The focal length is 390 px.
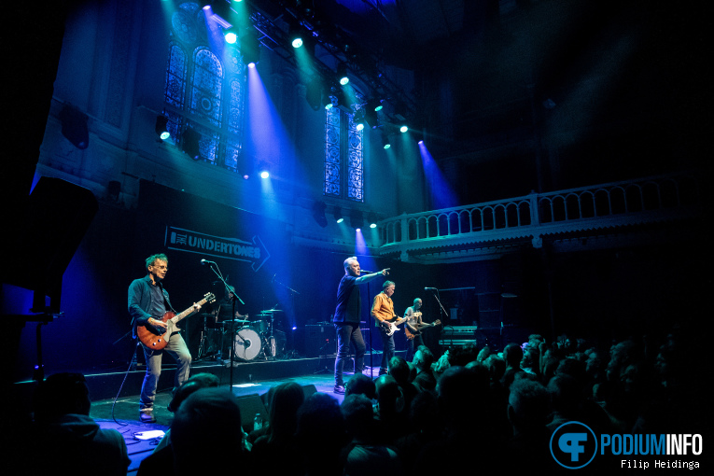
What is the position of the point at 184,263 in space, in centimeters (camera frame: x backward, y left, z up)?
(-856, 376, -56)

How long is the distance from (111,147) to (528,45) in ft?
48.4

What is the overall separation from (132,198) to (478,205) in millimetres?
10318

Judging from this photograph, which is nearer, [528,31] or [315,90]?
[315,90]

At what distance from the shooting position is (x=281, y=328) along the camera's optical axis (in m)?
10.2

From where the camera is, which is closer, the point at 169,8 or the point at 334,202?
the point at 169,8

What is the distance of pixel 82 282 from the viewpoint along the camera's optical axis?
7367mm

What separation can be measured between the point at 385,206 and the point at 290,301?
235 inches

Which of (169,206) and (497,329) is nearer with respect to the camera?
(169,206)

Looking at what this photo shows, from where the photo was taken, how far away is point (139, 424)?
13.9 feet

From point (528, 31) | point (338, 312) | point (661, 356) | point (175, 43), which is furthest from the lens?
point (528, 31)

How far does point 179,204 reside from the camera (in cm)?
873

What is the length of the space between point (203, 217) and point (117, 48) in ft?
13.5

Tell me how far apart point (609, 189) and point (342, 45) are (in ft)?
29.4

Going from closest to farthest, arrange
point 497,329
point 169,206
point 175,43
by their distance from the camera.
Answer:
point 169,206 → point 175,43 → point 497,329

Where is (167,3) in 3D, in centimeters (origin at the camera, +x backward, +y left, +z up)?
(-995, 479, 594)

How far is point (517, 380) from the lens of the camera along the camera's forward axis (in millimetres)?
2127

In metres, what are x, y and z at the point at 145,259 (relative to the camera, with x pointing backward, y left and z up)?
(-7.77, 4.19, -0.42)

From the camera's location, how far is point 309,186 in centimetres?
1311

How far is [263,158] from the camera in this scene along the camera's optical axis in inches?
465

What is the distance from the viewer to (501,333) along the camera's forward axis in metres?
12.2

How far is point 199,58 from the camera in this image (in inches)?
423

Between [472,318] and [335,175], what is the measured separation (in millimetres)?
7260
